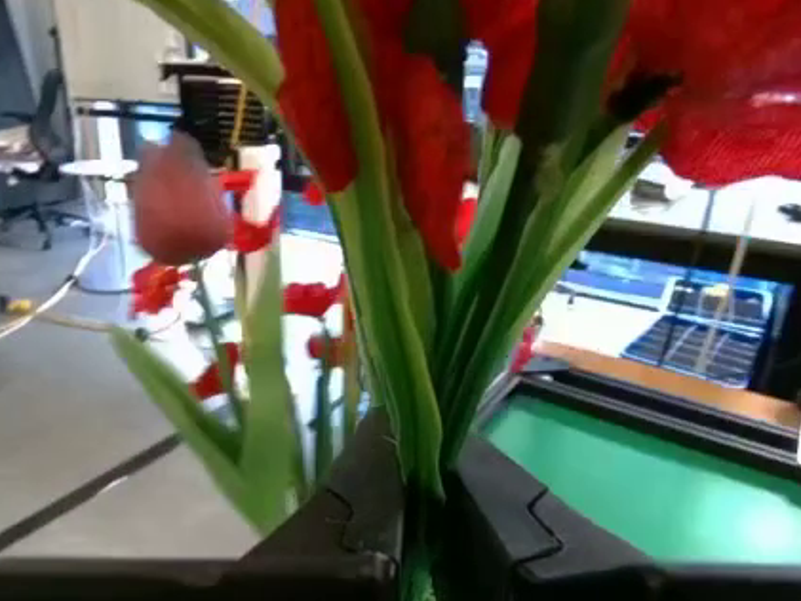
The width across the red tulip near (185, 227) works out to 2.8 cm.
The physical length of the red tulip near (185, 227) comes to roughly 4.0 cm.
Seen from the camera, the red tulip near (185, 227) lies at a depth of 19.7 cm.
